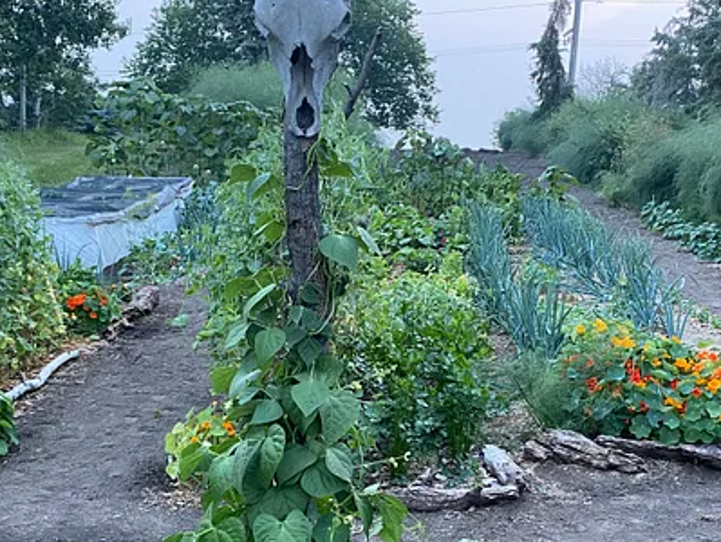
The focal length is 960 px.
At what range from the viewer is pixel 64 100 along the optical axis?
2446 cm

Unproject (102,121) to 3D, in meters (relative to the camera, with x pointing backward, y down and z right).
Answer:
(-14.27, -2.18, -3.80)

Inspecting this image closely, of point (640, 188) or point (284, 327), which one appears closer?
point (284, 327)

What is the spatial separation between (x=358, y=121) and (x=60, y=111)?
442 inches

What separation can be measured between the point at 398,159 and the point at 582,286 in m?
5.44

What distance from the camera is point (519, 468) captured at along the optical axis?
13.2ft

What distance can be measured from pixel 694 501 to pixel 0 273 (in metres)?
3.94

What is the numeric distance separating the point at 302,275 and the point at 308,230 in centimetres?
11

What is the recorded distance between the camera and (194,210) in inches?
403

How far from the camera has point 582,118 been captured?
2331 centimetres

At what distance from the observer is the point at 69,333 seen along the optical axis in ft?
22.3

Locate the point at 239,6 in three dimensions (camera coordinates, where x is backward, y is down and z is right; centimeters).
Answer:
(-3095, -837, -384)

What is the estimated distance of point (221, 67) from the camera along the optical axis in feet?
77.2

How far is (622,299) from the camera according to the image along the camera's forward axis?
18.8 ft

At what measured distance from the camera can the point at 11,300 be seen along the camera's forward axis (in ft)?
18.6

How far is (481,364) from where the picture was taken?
194 inches

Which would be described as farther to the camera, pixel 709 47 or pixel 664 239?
pixel 709 47

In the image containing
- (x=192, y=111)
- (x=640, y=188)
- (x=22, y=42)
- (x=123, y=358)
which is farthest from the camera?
(x=22, y=42)

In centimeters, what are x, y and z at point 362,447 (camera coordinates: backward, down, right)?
(-247, 46, 0)

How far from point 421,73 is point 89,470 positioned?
37.1 m

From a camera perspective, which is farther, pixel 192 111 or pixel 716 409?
pixel 192 111

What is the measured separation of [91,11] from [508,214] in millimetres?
14361

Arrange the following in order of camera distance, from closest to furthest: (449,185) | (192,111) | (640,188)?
(449,185)
(192,111)
(640,188)
